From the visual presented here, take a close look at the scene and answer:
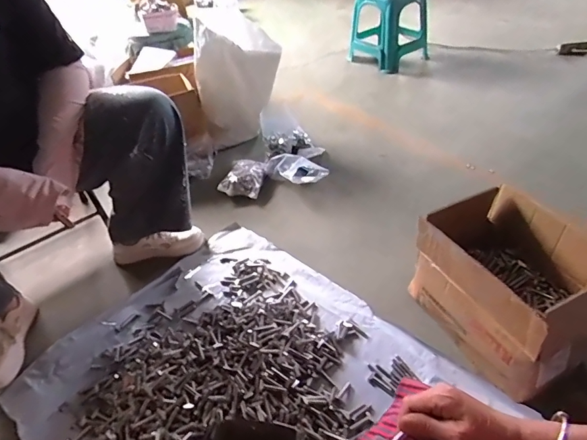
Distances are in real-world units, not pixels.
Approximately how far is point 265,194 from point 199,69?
0.612m

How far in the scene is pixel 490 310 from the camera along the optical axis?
0.754 meters

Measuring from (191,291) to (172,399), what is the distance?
0.364m

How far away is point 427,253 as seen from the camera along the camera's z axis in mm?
899

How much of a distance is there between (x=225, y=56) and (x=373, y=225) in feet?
2.850

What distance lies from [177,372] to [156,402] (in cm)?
7.0

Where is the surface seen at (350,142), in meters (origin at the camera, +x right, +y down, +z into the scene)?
(0.289, -0.386, 2.035)

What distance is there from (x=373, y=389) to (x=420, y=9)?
2085 millimetres

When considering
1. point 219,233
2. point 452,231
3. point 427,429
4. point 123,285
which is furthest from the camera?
point 219,233

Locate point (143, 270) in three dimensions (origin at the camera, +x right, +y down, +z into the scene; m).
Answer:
(-0.444, 0.150, 1.261)

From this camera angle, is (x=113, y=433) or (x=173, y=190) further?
(x=173, y=190)

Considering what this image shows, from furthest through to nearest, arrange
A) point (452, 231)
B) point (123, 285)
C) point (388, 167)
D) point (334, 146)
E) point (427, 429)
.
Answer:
point (334, 146) → point (388, 167) → point (123, 285) → point (452, 231) → point (427, 429)

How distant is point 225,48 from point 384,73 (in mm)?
1123

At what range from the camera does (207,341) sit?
944 millimetres

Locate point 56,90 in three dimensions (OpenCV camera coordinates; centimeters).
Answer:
(-52.2, -28.6, 95.0)

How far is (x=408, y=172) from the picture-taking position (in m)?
1.604

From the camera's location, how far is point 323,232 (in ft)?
4.238

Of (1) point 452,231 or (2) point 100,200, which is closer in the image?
(1) point 452,231

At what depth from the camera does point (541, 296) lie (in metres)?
0.843

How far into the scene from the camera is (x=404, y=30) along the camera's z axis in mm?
2531

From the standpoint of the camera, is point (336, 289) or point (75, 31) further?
point (75, 31)

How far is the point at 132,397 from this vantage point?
0.844m

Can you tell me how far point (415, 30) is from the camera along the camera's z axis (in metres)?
2.459
